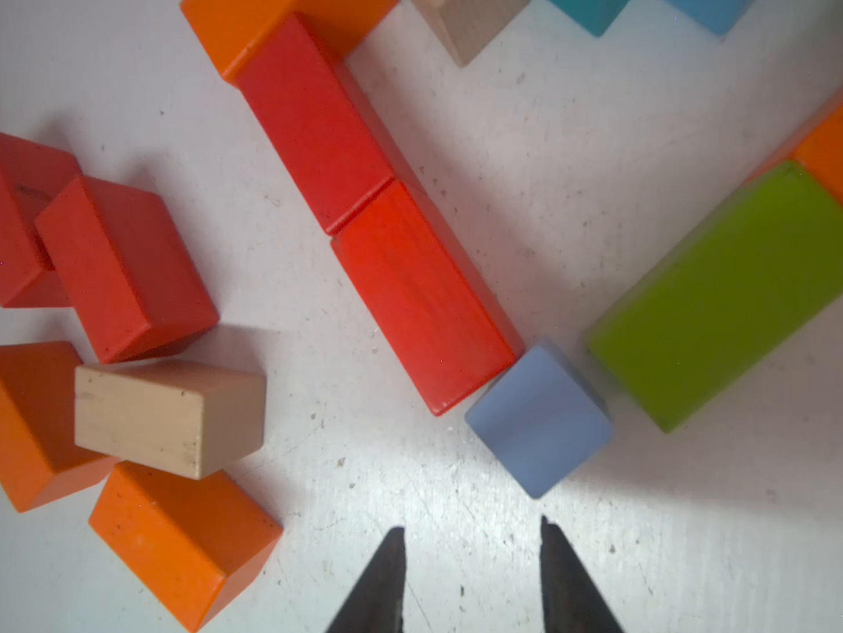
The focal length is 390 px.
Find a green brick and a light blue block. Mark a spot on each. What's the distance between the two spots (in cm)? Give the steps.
Green brick: at (775, 255), depth ≈ 9.4 cm
Light blue block: at (539, 419), depth ≈ 10.7 cm
Gap in the image plane ≈ 6.8 cm
Depth gap = 10.7 − 9.4 = 1.3 cm
Distance = √(gap in the image plane² + depth gap²) = √(6.8² + 1.3²) = 6.9 cm
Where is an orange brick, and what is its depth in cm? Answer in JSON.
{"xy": [189, 532], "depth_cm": 14.0}
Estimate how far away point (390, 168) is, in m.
0.113
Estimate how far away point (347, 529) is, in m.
0.156
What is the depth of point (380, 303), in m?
0.117
